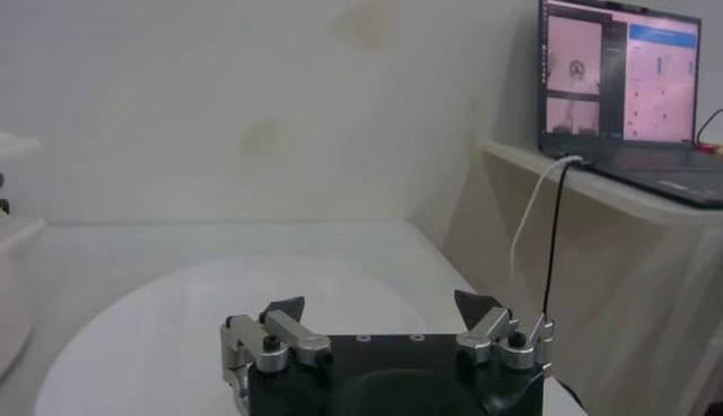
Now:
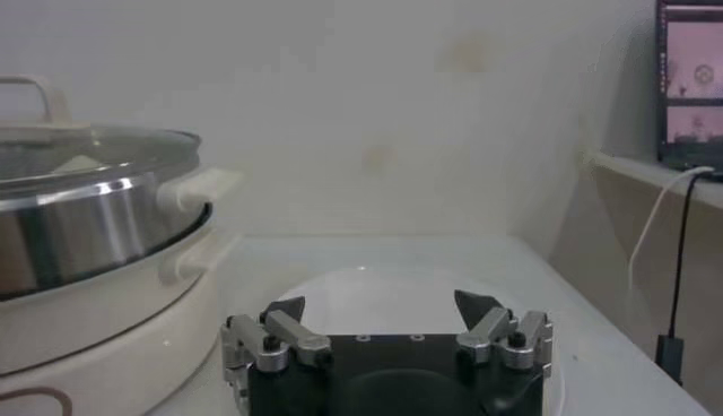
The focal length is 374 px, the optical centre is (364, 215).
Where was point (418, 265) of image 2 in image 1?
[304, 253]
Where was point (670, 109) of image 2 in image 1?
[549, 100]
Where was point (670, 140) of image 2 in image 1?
[549, 130]
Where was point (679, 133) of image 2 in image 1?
[556, 124]
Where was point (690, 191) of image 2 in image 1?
[563, 178]
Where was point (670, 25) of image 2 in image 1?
[550, 19]
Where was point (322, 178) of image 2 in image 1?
[195, 154]
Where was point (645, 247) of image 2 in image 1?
[527, 231]
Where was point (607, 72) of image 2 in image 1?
[496, 60]
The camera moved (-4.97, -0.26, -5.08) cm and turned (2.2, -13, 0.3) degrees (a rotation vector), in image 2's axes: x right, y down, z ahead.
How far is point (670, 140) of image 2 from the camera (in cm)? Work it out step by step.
In image 1: (549, 130)
Lens distortion: small
With the camera's turn undone = (549, 130) rotated by (-2.2, 13, -0.3) degrees = (667, 132)
Shift in y = 132 - 140 = -8 px, too small to triangulate
Estimated depth ~ 59.2 cm
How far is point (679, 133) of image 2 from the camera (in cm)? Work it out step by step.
In image 1: (556, 124)
Lens distortion: small
With the camera's turn undone = (556, 124) rotated by (-2.2, 13, -0.3) degrees = (677, 124)
Shift in y = 124 - 133 = -9 px, too small to triangulate
Estimated depth ~ 59.4 cm
